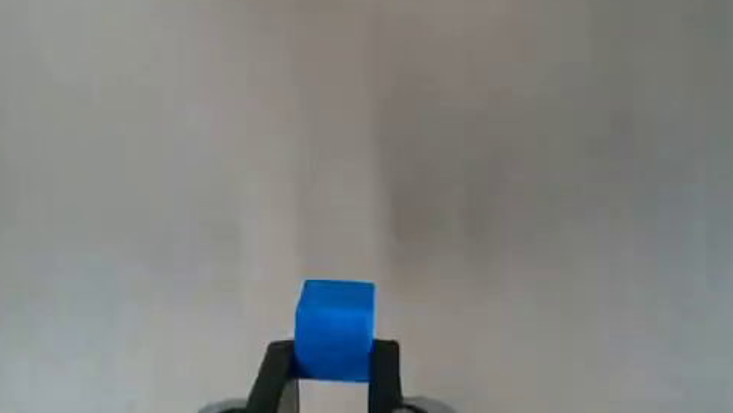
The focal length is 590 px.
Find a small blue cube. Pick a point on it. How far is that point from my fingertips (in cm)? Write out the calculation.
Where the fingertips would meet: at (337, 366), depth: about 15.6 cm
Small blue cube: at (334, 309), depth: about 14.0 cm
Ahead = object depth - fingertip depth = 14.0 - 15.6 = -1.6 cm
Right of the fingertips: about 0.0 cm
Down from the fingertips: about -1.9 cm
Distance = sqrt(ahead^2 + right^2 + down^2) = sqrt((-1.6)^2 + 0.0^2 + (-1.9)^2) = 2.5 cm
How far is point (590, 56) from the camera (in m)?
0.235
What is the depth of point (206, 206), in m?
0.227
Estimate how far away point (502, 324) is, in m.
0.229
